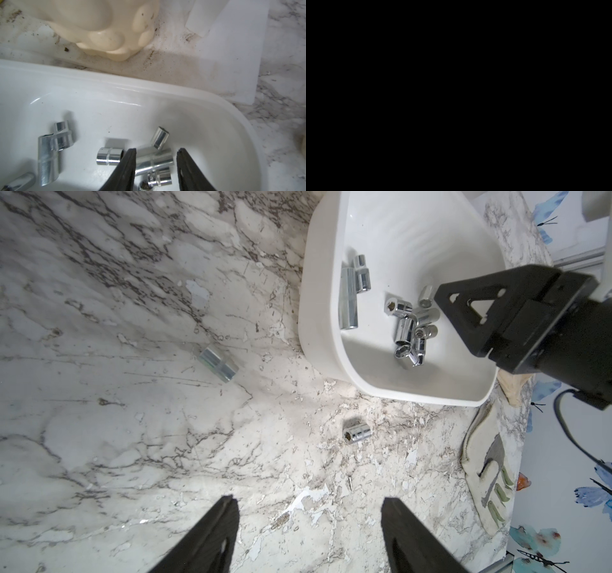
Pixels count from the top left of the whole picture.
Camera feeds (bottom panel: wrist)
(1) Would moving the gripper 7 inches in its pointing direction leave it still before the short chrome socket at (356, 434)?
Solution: Nope
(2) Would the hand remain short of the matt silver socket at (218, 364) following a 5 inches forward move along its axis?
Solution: Nope
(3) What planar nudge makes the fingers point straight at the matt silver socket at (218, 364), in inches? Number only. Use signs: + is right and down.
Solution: [-2.3, -1.4]
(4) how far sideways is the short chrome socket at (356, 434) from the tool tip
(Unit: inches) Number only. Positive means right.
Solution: 1.9
